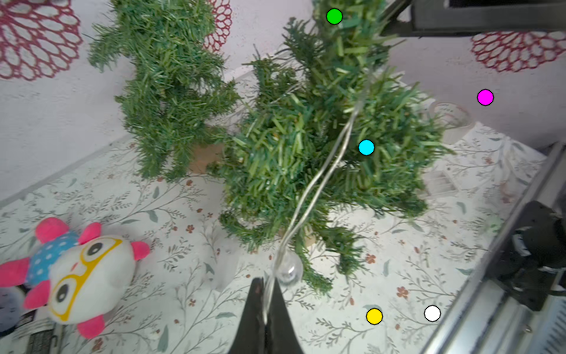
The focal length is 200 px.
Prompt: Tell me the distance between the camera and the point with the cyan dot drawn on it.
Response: 15.3 cm

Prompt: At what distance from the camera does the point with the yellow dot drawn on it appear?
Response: 31.6 cm

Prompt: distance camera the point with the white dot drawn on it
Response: 31.6 cm

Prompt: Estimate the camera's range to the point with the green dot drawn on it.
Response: 12.3 cm

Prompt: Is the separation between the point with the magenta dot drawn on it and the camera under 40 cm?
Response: no

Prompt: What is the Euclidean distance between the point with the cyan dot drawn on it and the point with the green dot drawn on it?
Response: 8.6 cm

